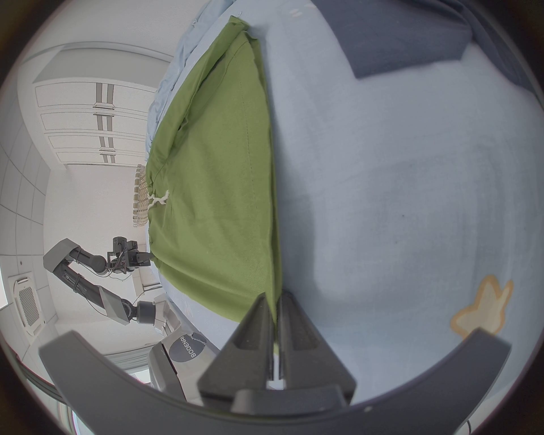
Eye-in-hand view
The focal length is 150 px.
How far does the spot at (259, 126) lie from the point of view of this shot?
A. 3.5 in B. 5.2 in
A

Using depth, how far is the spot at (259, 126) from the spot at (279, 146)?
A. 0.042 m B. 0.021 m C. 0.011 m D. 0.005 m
B

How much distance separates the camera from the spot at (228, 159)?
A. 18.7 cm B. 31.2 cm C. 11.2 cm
C

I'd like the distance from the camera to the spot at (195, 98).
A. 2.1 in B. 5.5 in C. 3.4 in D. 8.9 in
B

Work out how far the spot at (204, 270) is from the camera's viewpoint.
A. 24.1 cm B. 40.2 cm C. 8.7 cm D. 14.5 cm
D

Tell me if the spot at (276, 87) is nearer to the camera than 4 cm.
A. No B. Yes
A

